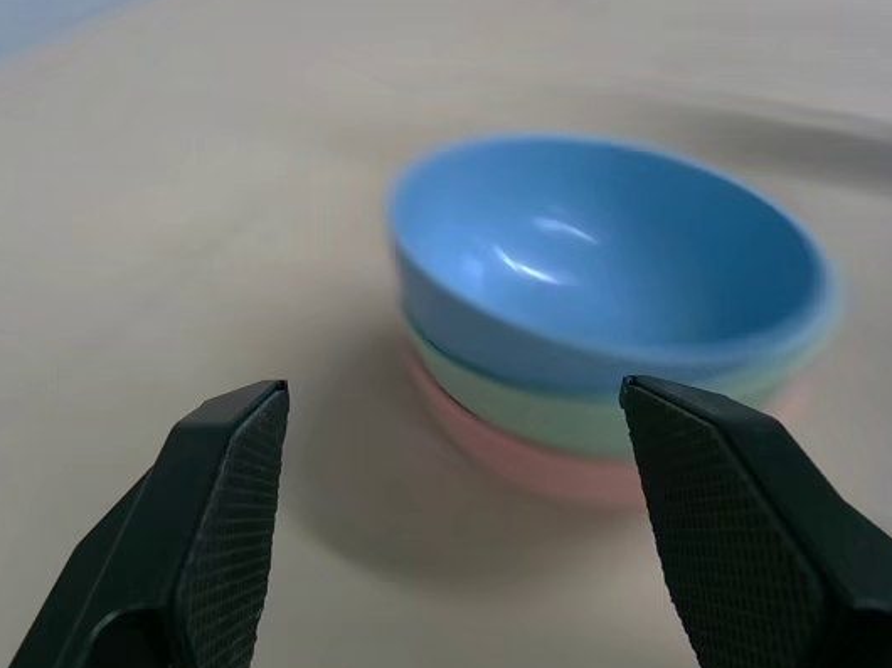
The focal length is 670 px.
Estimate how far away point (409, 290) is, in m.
0.21
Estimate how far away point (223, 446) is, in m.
0.07
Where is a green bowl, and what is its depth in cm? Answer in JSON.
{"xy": [499, 406], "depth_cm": 19.6}
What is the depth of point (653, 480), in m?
0.09
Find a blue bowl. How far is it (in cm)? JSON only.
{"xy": [569, 263], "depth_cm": 26.9}
